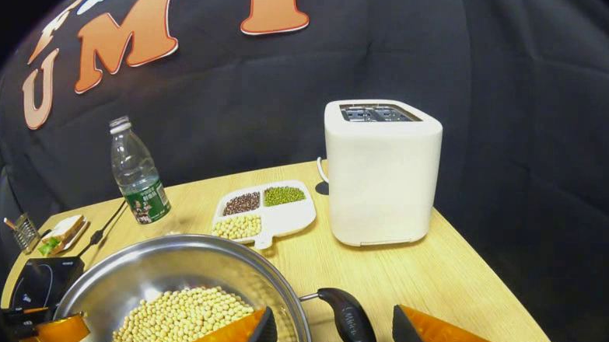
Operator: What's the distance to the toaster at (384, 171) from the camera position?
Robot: 22.8 cm
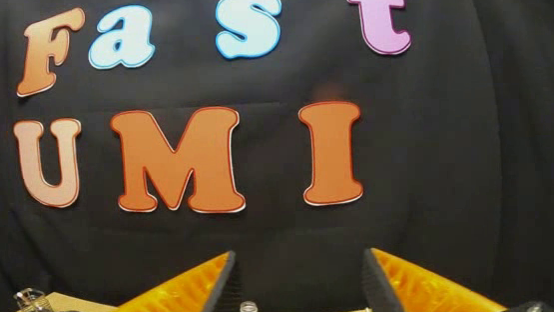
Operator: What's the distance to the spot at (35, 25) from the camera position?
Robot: 74.7 cm
